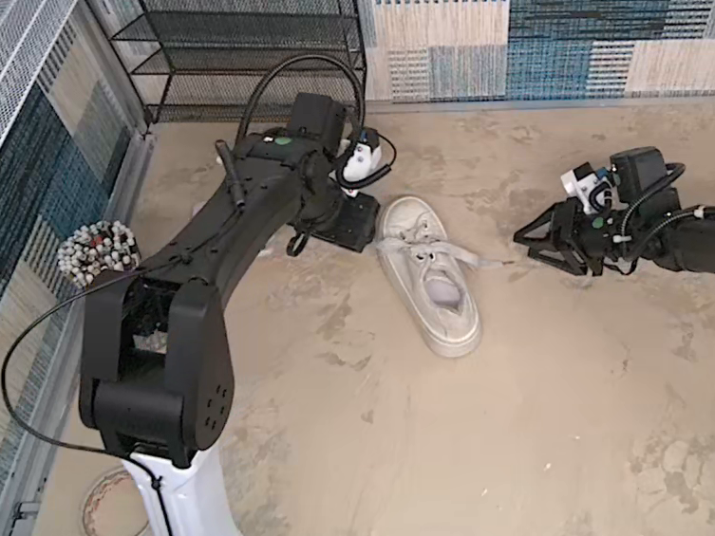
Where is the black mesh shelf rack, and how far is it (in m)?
(216, 16), 1.119 m
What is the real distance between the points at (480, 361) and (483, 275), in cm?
12.8
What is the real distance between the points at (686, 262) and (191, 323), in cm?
50.0
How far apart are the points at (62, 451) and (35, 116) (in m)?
0.437
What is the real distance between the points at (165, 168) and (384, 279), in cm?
43.2
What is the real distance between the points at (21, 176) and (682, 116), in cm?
99.2
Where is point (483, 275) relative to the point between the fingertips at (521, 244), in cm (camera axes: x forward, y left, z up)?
3.9, 5.0, -4.8
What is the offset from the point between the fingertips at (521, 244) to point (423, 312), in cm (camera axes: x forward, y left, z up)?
-5.6, 13.1, -8.3
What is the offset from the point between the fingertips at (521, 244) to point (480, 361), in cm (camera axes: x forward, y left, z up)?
-3.8, 5.7, -15.1
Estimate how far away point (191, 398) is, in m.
0.503
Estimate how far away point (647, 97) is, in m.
1.272
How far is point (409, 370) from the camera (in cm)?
94.3
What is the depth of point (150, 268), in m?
0.531
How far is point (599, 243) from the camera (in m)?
0.895
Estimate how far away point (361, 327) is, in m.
0.969
